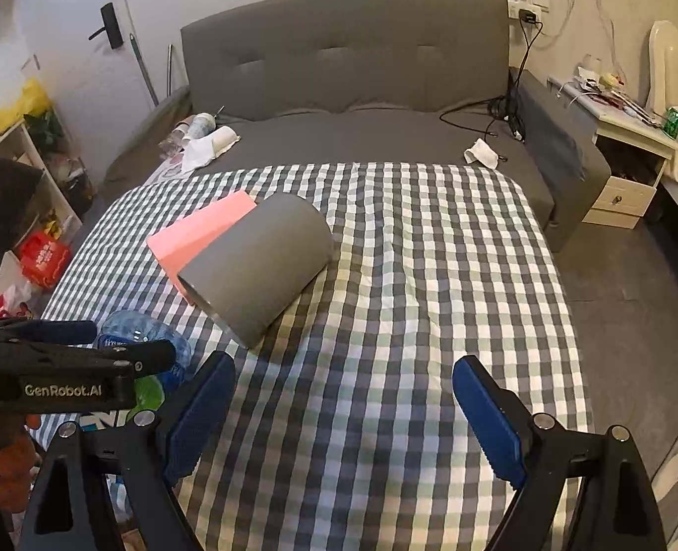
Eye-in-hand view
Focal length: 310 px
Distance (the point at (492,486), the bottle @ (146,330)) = 233 mm
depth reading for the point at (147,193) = 382 mm
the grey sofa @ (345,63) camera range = 820 mm
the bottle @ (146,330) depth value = 163 mm
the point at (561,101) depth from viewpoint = 733 mm
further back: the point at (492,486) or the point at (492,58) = the point at (492,58)
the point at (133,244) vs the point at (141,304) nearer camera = the point at (141,304)
